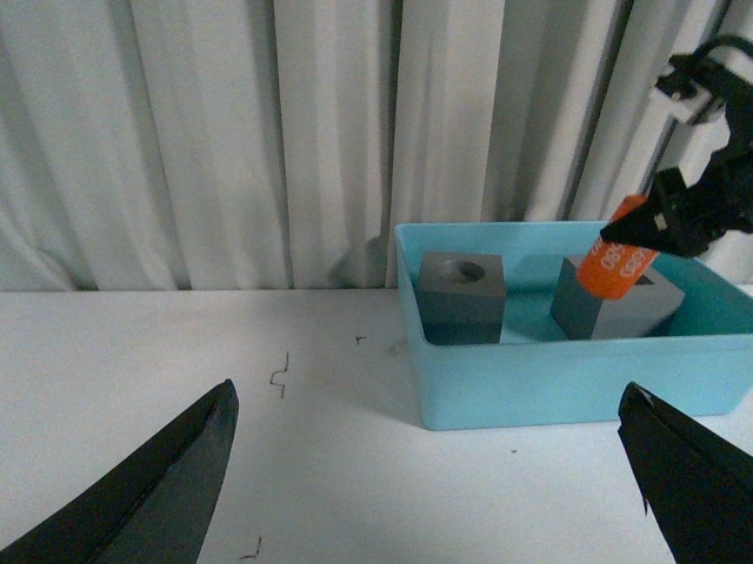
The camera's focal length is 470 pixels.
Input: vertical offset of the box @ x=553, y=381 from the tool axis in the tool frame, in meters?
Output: 0.194 down
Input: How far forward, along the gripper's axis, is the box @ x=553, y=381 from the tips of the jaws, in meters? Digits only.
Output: 0.224
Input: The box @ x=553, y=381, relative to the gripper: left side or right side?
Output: right
